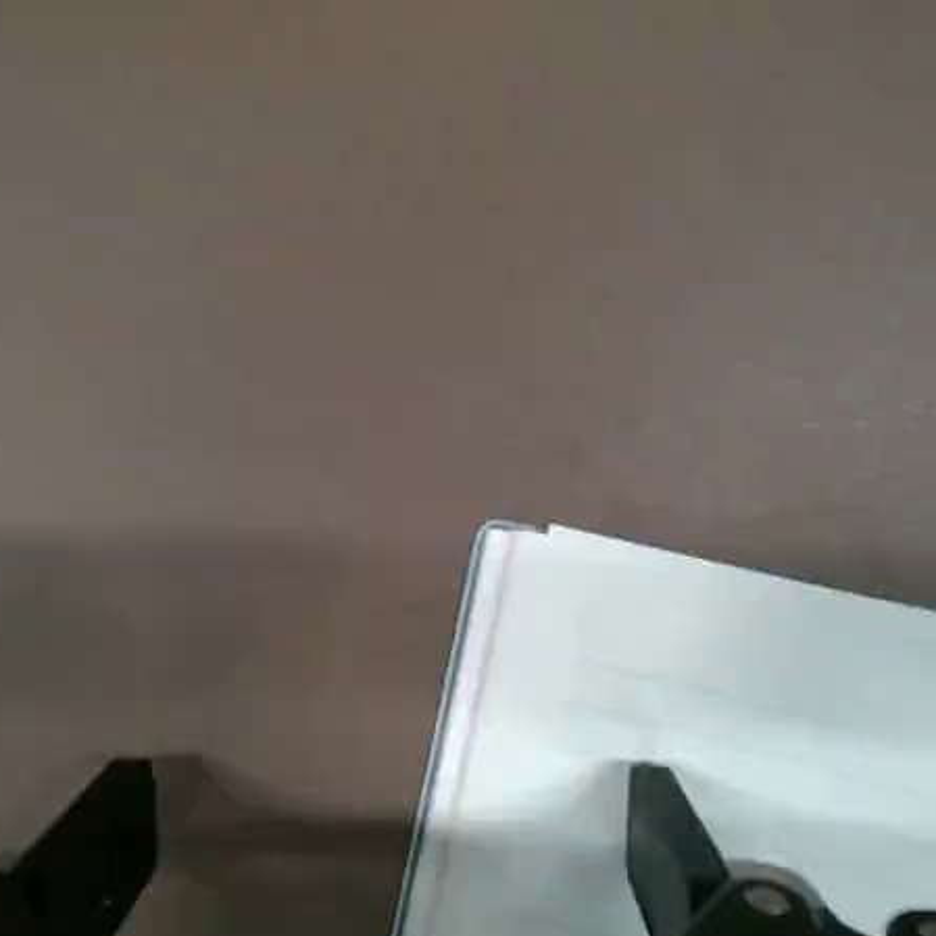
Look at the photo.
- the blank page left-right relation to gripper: Right.
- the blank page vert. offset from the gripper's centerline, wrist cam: Up: 1 centimeter.
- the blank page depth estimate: 14 centimeters.
